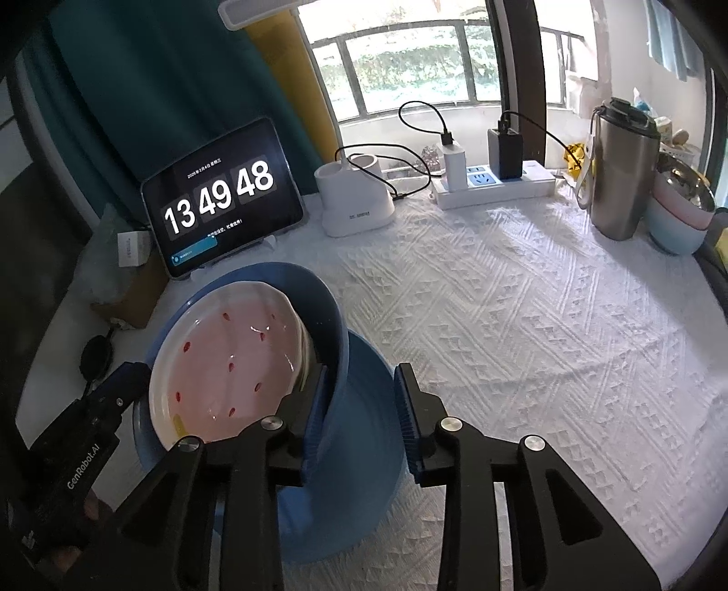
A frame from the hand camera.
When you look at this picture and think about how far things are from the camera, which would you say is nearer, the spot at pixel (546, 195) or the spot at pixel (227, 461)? the spot at pixel (227, 461)
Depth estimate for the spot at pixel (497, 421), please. approx. 0.176 m
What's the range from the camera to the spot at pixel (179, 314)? approx. 0.190 m
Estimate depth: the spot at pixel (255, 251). approx. 0.389 m
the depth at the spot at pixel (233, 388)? approx. 0.181 m
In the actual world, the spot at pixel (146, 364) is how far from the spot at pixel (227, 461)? approx. 0.156 m
